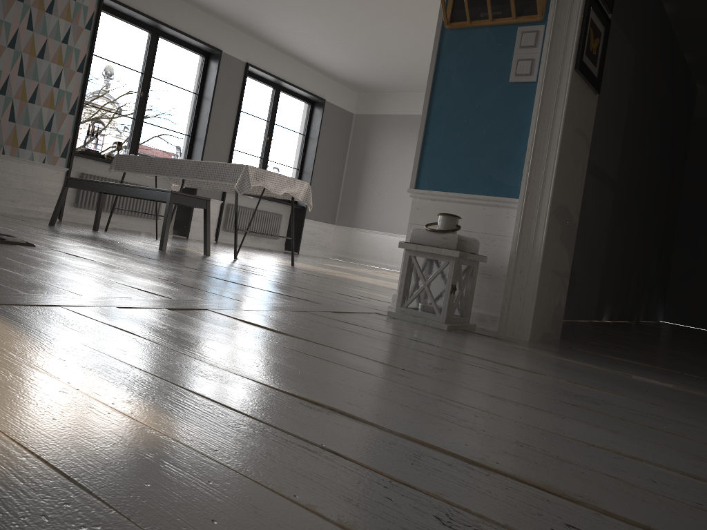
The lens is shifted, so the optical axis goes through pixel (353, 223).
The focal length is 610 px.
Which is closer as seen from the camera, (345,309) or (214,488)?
(214,488)

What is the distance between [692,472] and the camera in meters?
0.98

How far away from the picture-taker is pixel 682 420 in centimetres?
142

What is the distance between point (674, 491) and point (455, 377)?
63cm

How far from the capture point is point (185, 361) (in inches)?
45.8

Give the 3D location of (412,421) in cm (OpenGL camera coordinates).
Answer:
(10, -32, -100)

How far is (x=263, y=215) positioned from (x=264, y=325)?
26.2 ft

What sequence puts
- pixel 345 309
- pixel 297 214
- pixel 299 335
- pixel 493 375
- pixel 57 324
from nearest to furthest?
1. pixel 57 324
2. pixel 493 375
3. pixel 299 335
4. pixel 345 309
5. pixel 297 214

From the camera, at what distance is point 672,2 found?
5657mm

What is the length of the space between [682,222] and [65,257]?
733 cm

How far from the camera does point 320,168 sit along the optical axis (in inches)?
409

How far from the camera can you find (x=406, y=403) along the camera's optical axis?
3.70ft

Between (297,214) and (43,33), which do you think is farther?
(297,214)

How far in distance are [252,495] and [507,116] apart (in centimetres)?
241

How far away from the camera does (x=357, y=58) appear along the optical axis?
8937 millimetres

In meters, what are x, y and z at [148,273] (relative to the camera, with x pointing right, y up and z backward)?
(-0.90, -0.22, -2.68)

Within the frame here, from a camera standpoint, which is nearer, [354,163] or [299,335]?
[299,335]

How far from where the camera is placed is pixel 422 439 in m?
0.91

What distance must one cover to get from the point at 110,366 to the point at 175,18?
7.55m

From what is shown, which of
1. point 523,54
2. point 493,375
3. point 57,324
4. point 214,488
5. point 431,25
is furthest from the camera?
point 431,25

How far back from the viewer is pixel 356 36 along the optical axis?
801 cm

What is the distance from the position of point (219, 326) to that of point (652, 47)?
5.32 m

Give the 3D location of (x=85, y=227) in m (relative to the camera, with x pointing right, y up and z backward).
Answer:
(-2.78, -0.04, -6.34)
